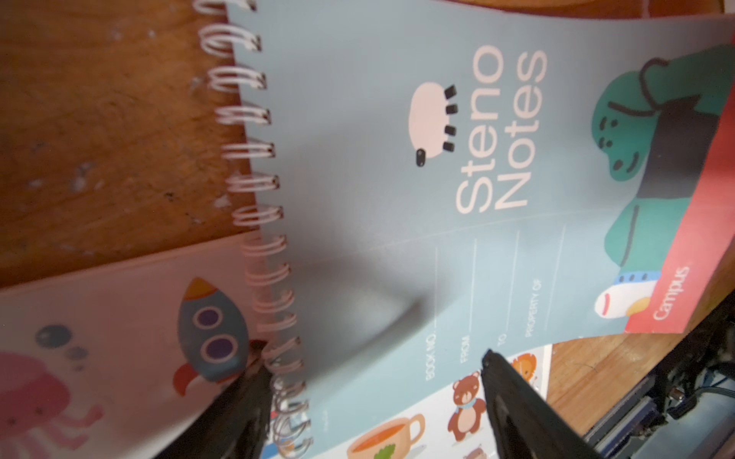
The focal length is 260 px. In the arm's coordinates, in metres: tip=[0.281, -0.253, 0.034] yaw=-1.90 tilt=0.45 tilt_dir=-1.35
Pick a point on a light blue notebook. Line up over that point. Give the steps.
Light blue notebook: at (377, 222)
Where the gripper would land: (360, 352)
Error right in the picture: about 0.006 m
Error up in the picture: about 0.051 m
Picture right, in the arm's axes = (cos(yaw), sin(yaw)) = (cos(-1.90), sin(-1.90)) = (-0.323, -0.946)
Picture up, in the arm's axes = (-sin(yaw), cos(yaw)) = (0.946, -0.323)
Move = error right * picture right + error up * picture up = 0.006 * (-0.323, -0.946) + 0.051 * (0.946, -0.323) = (0.046, -0.022) m
Goal = tip + move = (0.281, -0.253) + (0.046, -0.022) = (0.327, -0.275) m
Length of the move = sqrt(0.046^2 + (-0.022)^2) = 0.051 m
Lined up before moving (within 0.02 m)? 0.051 >= 0.02, so no
